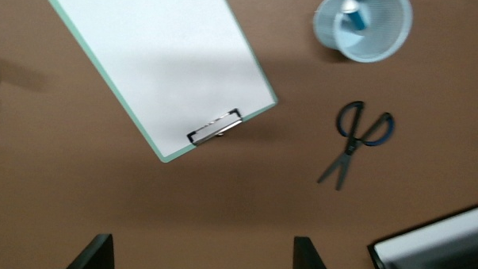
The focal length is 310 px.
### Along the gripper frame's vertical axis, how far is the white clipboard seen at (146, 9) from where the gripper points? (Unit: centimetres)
up: 20.4 centimetres

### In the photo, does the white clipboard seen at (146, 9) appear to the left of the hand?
yep

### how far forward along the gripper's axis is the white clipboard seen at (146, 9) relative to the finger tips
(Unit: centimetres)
30.8 centimetres

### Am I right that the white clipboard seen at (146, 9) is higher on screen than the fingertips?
yep

